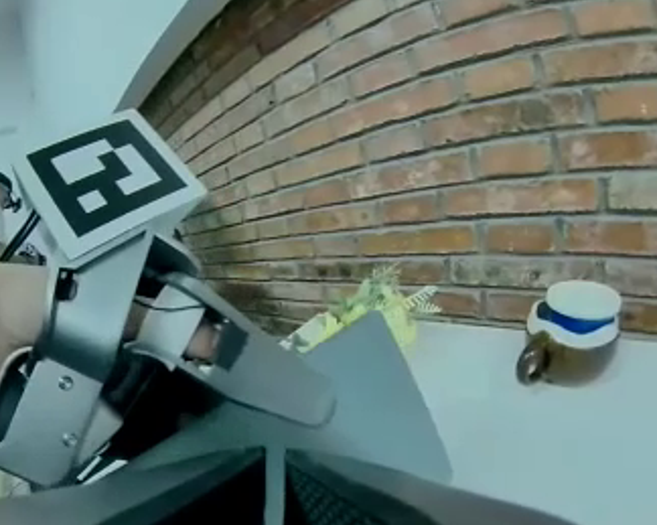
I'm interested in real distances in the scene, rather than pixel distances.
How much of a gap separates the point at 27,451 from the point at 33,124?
2.833 metres

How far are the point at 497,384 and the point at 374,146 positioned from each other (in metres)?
0.433

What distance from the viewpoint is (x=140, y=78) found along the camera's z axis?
72.2cm

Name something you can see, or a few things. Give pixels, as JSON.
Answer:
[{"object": "grey sheet", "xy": [357, 390]}]

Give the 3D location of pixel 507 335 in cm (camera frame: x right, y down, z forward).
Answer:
(24.5, 9.2, 38.6)

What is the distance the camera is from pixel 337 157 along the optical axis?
0.608m

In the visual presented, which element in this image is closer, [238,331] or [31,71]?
[238,331]

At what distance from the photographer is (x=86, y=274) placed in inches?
3.42

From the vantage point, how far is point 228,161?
806mm

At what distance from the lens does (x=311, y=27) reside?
0.531 m

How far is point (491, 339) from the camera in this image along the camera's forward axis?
0.387 metres

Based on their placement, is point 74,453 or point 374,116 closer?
point 74,453

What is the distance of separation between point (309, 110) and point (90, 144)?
1.862ft

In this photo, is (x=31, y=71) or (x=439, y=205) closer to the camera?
(x=439, y=205)

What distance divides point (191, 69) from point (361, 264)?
72.5 cm

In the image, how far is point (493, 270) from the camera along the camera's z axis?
1.626 ft

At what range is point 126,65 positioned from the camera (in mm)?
696

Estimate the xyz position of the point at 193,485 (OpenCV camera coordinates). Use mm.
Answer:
(-36, 61, 65)
